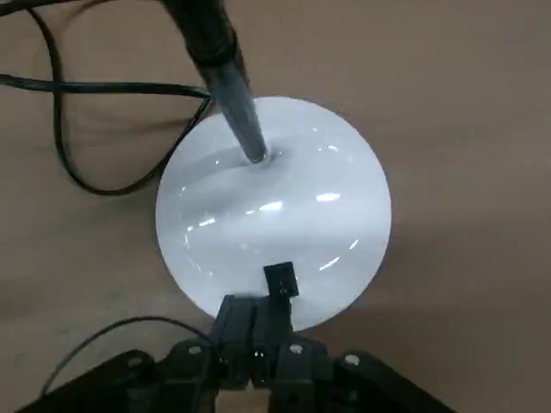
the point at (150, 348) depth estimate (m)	0.20
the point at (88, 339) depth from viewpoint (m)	0.21
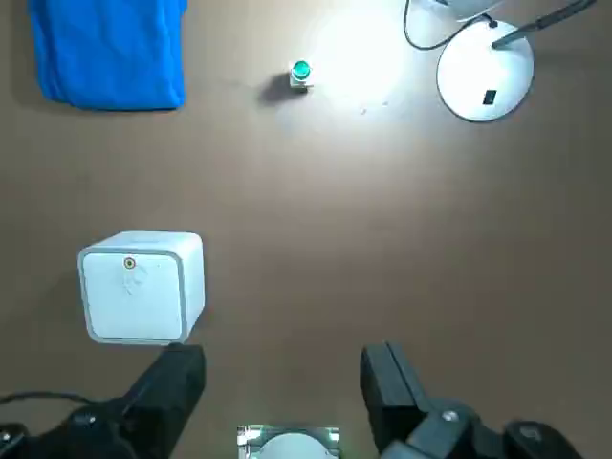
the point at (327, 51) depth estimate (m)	0.55
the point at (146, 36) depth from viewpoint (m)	0.52
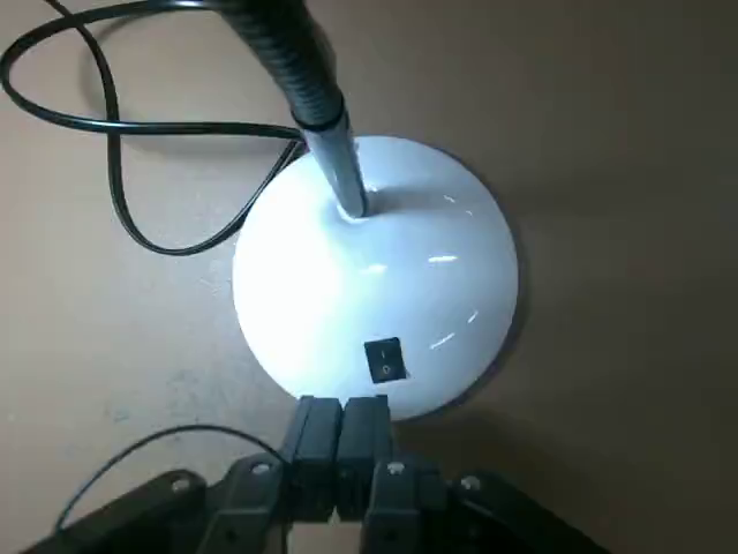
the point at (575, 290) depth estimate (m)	0.22
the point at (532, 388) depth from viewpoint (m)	0.22
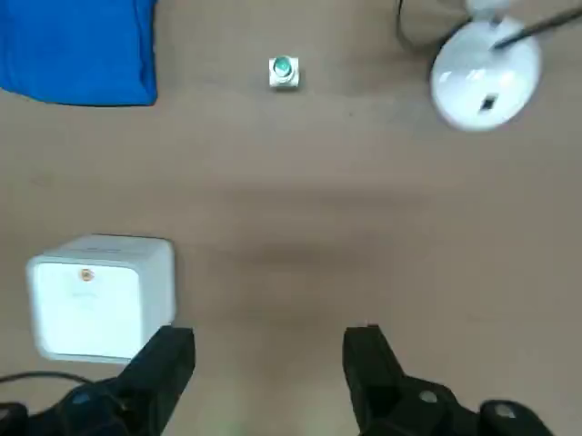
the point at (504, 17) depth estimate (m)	0.46
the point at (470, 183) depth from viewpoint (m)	0.52
